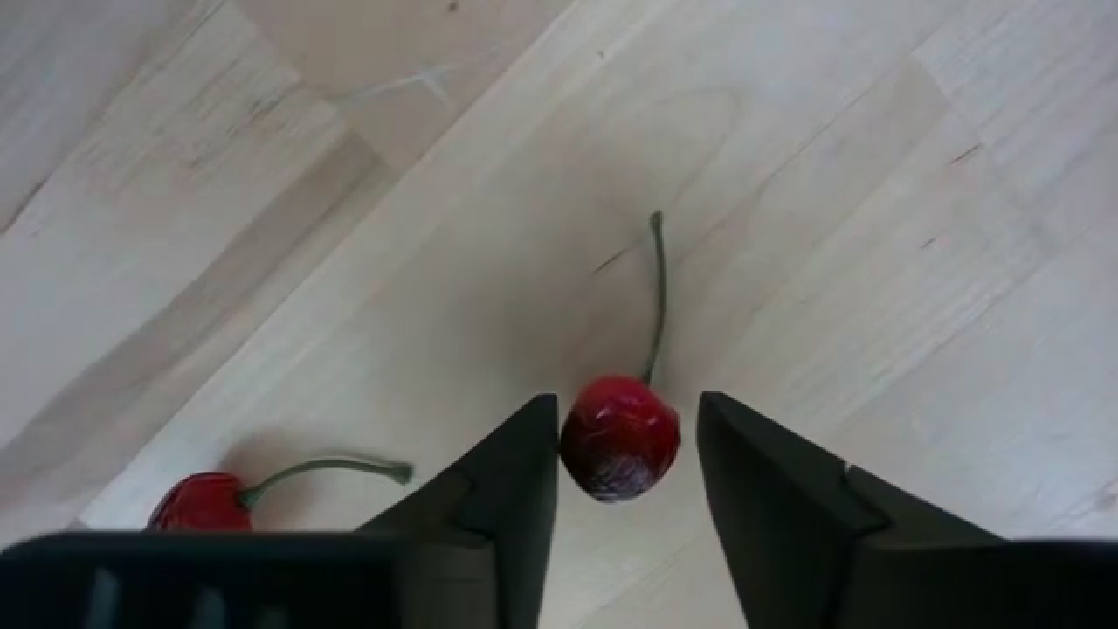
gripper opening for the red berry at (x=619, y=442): 2 centimetres
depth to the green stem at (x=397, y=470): 10 centimetres
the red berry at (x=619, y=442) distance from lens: 9 centimetres
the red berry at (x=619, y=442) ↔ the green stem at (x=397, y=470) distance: 4 centimetres
